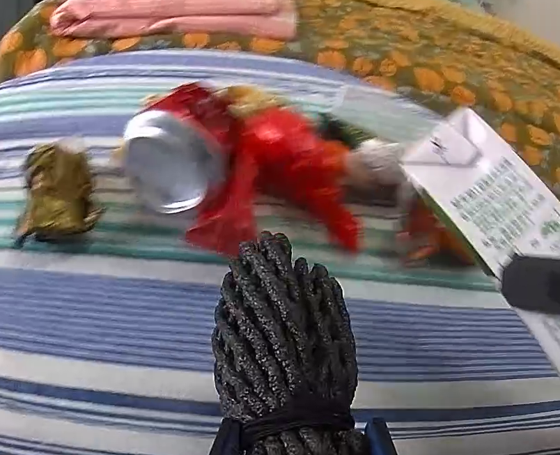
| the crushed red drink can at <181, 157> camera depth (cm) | 20.4 |
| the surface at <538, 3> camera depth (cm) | 222.4 |
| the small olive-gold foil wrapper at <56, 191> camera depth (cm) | 22.7 |
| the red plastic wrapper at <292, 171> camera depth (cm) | 26.7 |
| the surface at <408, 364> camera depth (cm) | 19.8 |
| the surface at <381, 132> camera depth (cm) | 35.1 |
